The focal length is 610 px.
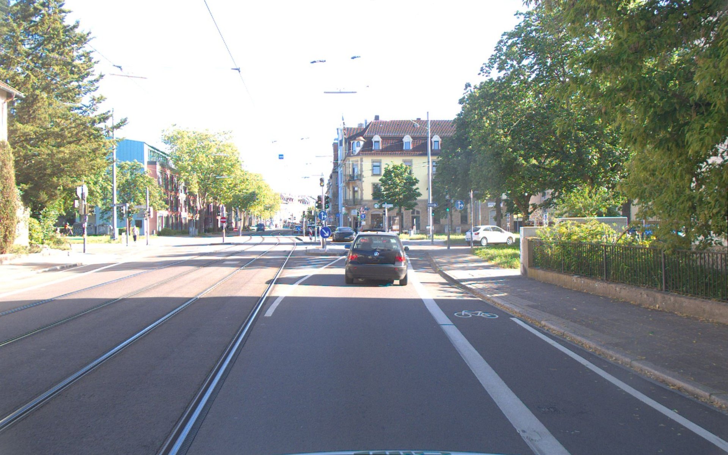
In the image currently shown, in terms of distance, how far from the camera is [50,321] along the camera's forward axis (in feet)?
33.2

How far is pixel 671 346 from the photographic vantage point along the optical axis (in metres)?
7.71

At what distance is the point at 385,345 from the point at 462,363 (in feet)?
4.52

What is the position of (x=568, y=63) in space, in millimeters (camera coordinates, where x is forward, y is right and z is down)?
(8018, 2605, -2003)

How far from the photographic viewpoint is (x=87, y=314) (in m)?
10.9

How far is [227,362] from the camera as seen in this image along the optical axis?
7013mm

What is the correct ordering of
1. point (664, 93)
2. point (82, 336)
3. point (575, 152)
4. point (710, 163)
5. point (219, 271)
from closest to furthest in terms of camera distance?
1. point (664, 93)
2. point (82, 336)
3. point (710, 163)
4. point (219, 271)
5. point (575, 152)

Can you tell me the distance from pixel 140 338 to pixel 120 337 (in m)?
0.32

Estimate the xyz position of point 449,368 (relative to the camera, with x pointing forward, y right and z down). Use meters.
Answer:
(6.87, 0.89, 1.55)

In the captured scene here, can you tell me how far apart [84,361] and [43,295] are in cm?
844

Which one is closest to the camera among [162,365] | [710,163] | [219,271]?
[162,365]

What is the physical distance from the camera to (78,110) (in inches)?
1347

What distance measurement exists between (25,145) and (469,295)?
33332 mm

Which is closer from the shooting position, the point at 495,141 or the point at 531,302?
the point at 531,302

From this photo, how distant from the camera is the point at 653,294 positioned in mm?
11227

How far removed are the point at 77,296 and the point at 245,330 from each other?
6511 mm

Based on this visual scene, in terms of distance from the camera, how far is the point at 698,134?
7.59m

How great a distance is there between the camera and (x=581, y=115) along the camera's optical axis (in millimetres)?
8116

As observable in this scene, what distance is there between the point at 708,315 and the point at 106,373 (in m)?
8.75

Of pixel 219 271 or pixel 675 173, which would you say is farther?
pixel 219 271

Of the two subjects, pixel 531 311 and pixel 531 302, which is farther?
pixel 531 302

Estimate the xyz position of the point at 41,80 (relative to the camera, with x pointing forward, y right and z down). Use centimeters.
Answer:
(3217, -1724, -720)

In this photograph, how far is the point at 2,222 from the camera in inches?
1074
